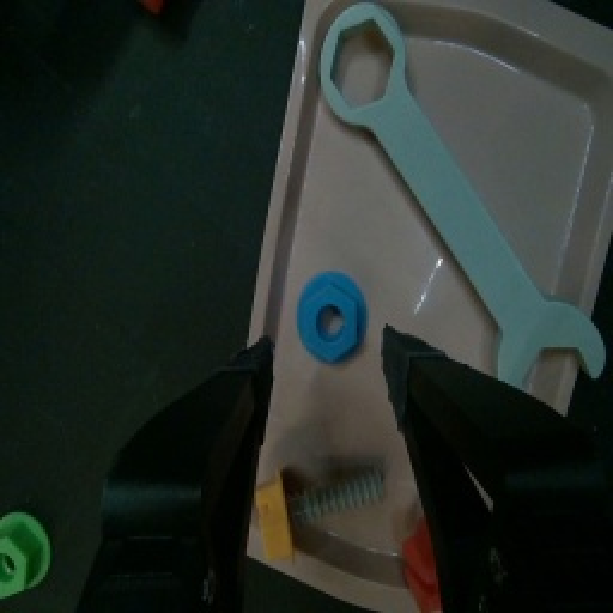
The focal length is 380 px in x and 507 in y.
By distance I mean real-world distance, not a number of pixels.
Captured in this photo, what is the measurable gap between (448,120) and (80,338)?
0.688 feet

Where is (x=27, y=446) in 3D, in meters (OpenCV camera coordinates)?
(-0.160, 0.061, 0.212)

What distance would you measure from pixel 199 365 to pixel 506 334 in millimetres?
152

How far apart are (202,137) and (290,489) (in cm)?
14.4

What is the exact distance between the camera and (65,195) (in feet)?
0.653

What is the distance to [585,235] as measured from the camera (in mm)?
171

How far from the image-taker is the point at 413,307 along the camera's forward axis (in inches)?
7.34

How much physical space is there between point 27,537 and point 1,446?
0.042m

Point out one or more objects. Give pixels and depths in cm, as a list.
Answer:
- blue washer [326,314]: 18.7 cm
- tray [513,147]: 17.7 cm
- light blue wrench [468,204]: 17.2 cm
- screw [348,496]: 18.6 cm

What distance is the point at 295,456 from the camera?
196 mm

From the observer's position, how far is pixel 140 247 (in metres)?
0.198

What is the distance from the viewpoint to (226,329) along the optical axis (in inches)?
7.78

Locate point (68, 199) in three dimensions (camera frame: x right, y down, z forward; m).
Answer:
(-0.128, -0.042, 0.199)

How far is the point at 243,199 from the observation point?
19.2 cm

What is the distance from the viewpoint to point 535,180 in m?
0.177
